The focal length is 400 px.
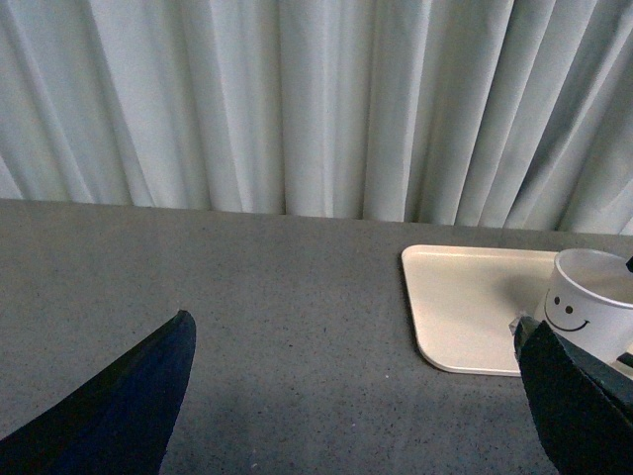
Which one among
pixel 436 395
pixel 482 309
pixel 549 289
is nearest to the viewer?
pixel 436 395

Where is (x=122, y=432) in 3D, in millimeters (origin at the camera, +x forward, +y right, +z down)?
(70, -35, 34)

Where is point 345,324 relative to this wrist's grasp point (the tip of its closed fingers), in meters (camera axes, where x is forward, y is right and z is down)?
(0.342, 0.024, 0.069)

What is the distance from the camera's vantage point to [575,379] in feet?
0.253

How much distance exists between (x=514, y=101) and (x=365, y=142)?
8.31 inches

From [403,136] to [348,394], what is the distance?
367mm

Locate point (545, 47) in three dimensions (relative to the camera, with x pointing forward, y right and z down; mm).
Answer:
(477, 280, -239)

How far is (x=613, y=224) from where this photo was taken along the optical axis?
62.9 centimetres

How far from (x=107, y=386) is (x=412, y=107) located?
0.541 m

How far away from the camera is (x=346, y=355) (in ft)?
1.319

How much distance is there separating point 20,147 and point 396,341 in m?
0.670

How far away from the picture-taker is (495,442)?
1.062 feet

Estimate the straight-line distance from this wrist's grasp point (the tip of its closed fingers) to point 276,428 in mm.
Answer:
270

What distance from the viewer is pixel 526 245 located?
1.964 feet

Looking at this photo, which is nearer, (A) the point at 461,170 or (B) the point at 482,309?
(B) the point at 482,309

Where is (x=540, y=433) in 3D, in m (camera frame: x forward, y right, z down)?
(0.090, 0.052, 0.044)

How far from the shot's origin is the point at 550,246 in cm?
59.7

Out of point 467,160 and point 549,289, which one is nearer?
point 549,289

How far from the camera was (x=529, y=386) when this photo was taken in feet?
0.300

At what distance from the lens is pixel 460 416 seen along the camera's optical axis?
1.130ft

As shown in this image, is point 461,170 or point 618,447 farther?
point 461,170

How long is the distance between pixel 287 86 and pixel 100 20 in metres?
0.249

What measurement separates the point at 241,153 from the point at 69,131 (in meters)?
0.274

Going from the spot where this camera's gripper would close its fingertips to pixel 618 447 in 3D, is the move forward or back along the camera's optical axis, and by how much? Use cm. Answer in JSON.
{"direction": "back", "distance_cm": 3.3}

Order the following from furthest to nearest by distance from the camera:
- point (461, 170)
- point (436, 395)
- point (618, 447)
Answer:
point (461, 170), point (436, 395), point (618, 447)

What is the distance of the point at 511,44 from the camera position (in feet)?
1.578

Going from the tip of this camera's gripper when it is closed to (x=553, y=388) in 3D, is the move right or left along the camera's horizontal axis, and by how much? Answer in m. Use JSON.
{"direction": "right", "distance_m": 0.042}
